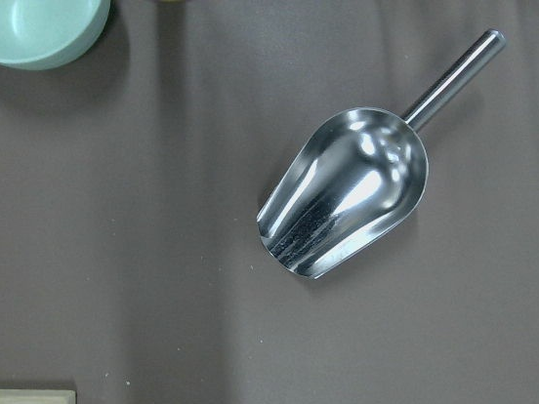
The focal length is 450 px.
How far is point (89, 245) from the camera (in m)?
0.388
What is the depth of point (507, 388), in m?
0.376
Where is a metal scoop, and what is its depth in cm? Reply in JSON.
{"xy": [353, 182], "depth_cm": 36.0}
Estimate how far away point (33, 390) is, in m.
0.376
